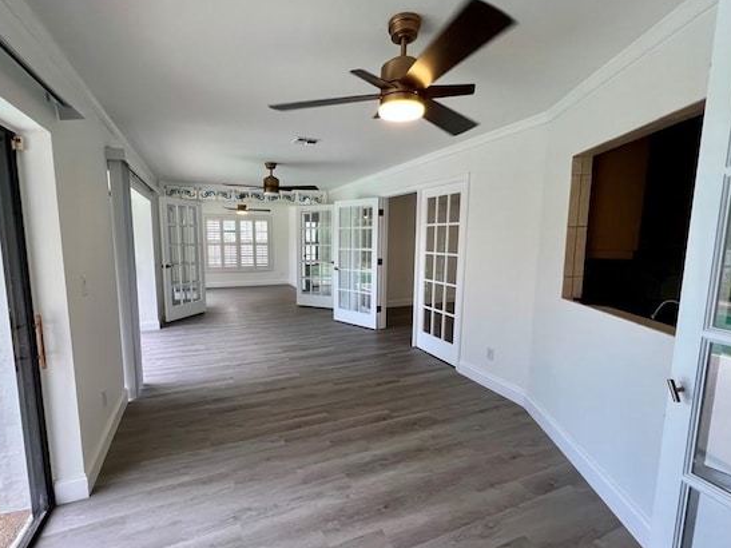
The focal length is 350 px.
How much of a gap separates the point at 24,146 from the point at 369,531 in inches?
96.9

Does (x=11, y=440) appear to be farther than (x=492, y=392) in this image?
No

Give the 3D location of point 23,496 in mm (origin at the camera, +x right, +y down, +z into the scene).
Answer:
(-1746, 1135, 1670)

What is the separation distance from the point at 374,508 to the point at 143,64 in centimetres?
275

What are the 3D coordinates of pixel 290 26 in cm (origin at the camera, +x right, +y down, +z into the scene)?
(-35, -113, 162)

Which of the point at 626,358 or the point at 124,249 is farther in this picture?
the point at 124,249

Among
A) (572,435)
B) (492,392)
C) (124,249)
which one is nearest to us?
(572,435)

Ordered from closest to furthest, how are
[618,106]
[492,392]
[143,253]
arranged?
[618,106] → [492,392] → [143,253]

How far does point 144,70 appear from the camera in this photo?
2.00m

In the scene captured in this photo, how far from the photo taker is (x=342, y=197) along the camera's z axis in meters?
6.81

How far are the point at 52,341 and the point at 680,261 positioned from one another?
368cm

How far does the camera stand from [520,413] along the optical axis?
9.77 feet

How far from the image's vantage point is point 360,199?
5.57 metres

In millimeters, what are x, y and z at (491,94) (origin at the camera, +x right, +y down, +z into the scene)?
(824, -1192, 2449)

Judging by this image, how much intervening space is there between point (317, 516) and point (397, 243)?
219 inches

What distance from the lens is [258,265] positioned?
9.83 m

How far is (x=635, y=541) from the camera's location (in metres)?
1.76

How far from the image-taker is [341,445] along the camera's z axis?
2.43 meters

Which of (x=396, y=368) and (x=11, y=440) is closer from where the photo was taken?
(x=11, y=440)

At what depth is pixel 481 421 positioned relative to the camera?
2822 mm

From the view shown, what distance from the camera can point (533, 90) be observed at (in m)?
2.39

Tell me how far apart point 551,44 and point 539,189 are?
4.10 feet

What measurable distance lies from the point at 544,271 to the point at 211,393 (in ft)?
9.82
